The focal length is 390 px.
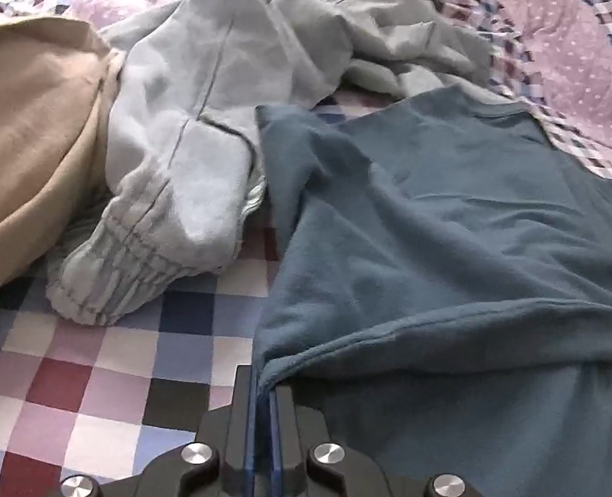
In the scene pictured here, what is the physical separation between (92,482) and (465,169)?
10.77 inches

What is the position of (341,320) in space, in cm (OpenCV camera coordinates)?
(1.3, 2.6, 13.6)

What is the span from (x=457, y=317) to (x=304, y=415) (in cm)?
6.6

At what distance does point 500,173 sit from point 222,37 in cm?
22.3

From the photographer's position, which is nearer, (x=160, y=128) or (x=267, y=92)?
(x=160, y=128)

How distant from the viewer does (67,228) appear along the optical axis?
17.7 centimetres

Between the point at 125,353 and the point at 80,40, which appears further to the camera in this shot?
the point at 80,40

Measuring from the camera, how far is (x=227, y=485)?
2.64 inches

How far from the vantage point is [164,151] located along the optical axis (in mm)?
183

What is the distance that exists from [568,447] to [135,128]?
0.237 m

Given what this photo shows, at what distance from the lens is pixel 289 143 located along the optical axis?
7.12 inches

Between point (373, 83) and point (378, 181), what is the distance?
19.8 cm

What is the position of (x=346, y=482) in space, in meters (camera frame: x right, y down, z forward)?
(0.009, 0.046, 0.067)

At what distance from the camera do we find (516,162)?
257 mm

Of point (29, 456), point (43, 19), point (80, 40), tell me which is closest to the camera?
point (29, 456)

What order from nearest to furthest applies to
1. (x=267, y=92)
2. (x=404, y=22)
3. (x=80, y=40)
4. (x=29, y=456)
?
(x=29, y=456), (x=80, y=40), (x=267, y=92), (x=404, y=22)

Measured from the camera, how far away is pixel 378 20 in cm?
39.5

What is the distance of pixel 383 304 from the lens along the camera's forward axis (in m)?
0.150

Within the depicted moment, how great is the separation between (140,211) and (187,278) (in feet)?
0.181

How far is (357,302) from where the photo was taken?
146 millimetres

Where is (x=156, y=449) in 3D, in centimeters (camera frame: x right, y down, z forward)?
(-5.0, 6.9, 11.2)

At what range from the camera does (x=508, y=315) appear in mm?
127

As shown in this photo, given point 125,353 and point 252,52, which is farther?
point 252,52
